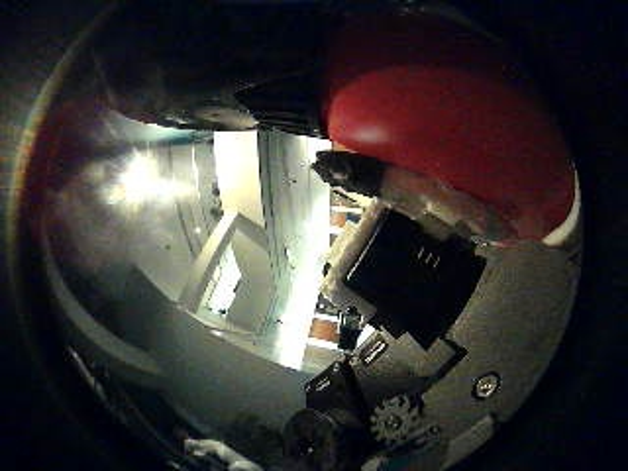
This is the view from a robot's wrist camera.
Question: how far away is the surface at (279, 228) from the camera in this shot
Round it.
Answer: 4.4 m or so.

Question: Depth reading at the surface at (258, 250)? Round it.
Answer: Approximately 4.0 m.

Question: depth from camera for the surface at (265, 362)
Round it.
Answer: I'd estimate 1.6 m.

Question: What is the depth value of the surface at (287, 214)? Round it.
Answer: Maybe 4.7 m.

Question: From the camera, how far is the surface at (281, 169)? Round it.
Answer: About 4.1 m from the camera.

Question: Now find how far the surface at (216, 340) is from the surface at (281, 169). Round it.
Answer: Looks like 4.3 m.

